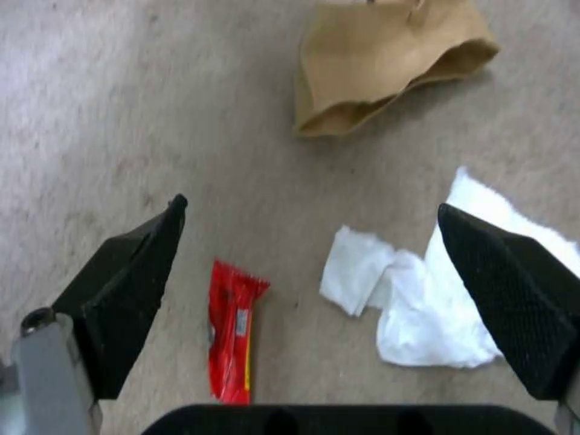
Length of the straight line joining the red wrapper seen at (232, 332) and the cardboard scrap seen at (374, 61)? Answer in a sentence.
Answer:
That's roughly 19.5 cm.
Is the cardboard scrap seen at (374, 61) nearer the camera than the red wrapper seen at (232, 332), or is it the reverse? Answer in a sentence.
Answer:
Pretty sure it's the red wrapper.
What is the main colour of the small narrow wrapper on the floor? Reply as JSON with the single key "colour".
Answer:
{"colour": "red"}
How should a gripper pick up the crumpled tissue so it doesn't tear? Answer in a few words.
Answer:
Pinch a thick fold gently
Determine whether the white paper seen at (416, 308) is positioned at a distance of less than 10 cm from the camera. Write 1 for yes and 0 for no.
Answer:
0
Quick one: depth of the point at (428, 196)? Answer in a sentence.
Answer:
It's roughly 23.5 cm from the lens.
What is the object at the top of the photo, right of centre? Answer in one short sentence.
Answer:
It looks like a brown paper bag with its open end facing down.
